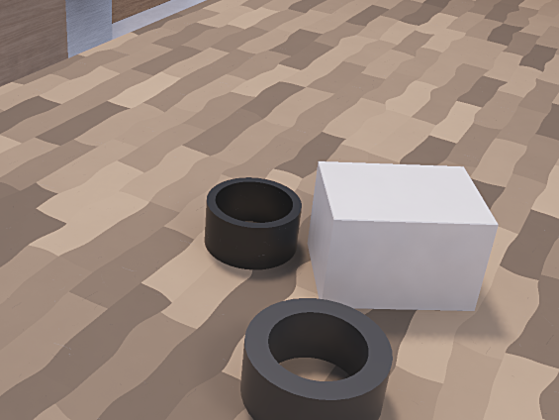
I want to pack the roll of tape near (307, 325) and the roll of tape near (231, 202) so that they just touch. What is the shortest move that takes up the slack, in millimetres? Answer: 104 millimeters
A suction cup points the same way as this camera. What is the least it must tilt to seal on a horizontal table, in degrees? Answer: 58°
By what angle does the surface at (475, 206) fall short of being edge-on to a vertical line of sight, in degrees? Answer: 90°
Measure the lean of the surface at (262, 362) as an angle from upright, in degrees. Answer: 90°
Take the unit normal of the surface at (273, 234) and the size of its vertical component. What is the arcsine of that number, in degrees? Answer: 0°
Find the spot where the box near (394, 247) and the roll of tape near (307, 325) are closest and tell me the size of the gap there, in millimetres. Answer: 48 millimeters
